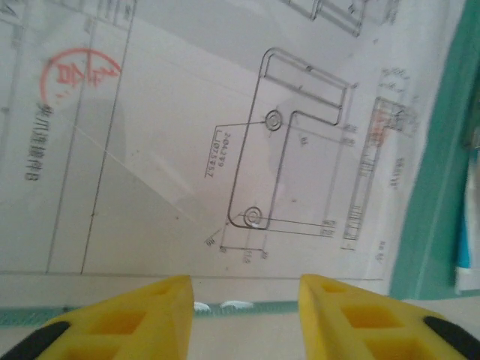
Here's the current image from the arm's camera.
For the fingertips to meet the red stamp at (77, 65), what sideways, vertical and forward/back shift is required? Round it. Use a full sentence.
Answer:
Using the gripper's own axes, the move from the fingertips to the red stamp at (77, 65) is 5 centimetres left, 6 centimetres up and 2 centimetres forward.
